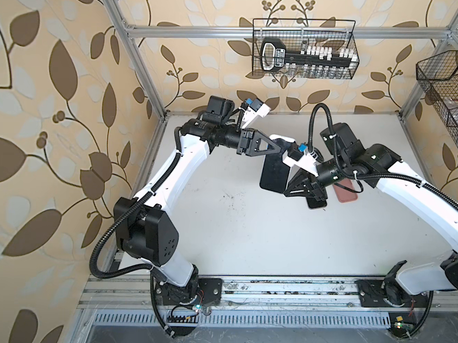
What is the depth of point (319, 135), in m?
0.608
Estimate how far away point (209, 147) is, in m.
0.574
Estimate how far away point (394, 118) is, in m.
1.217
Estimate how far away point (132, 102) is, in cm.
103.2
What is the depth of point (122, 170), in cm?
95.9
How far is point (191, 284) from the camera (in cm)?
66.2
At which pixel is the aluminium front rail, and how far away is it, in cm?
(325, 298), 74.8 cm
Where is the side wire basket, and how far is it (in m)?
(456, 84), 0.879 m
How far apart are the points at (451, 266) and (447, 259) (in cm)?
5.7
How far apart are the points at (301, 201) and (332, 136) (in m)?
0.450
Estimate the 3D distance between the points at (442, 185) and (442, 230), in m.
0.672
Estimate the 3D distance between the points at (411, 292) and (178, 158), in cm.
63.4
